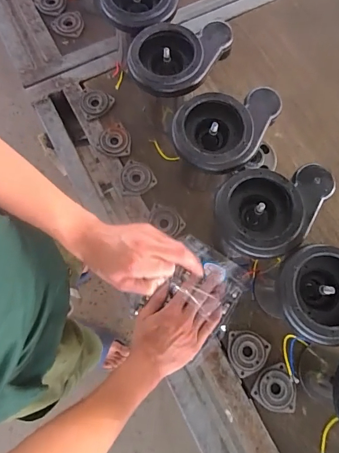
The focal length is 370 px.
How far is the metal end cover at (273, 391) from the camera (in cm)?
57.2
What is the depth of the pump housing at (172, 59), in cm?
58.8
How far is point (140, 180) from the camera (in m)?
0.674
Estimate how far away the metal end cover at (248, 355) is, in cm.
59.7
